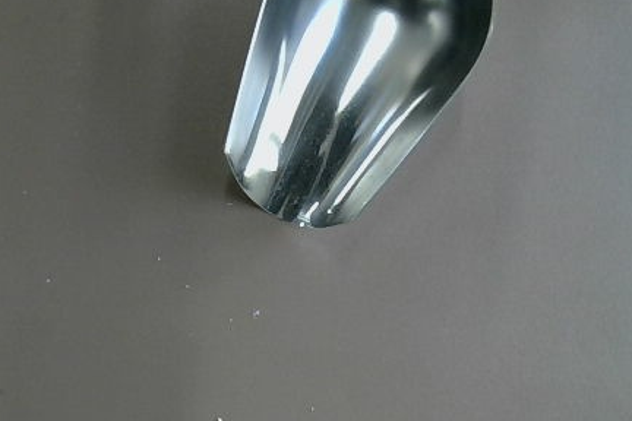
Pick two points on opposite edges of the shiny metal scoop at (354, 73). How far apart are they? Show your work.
Actual size: about 9.0 cm
Opposite edges: (250, 44), (449, 101)
Size in pixels = sqrt((449 - 250)^2 + (101 - 44)^2) = 207 px
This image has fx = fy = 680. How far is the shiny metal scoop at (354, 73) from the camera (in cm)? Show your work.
Depth = focal length * actual size / size in pixels = 680 * 9.0 / 207 = 29.6 cm
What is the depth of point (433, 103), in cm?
29.7
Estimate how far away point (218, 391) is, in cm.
32.6
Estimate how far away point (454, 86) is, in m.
0.295
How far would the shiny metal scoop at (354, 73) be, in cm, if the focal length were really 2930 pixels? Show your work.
Depth = focal length * actual size / size in pixels = 2930 * 9.0 / 207 = 127.4 cm
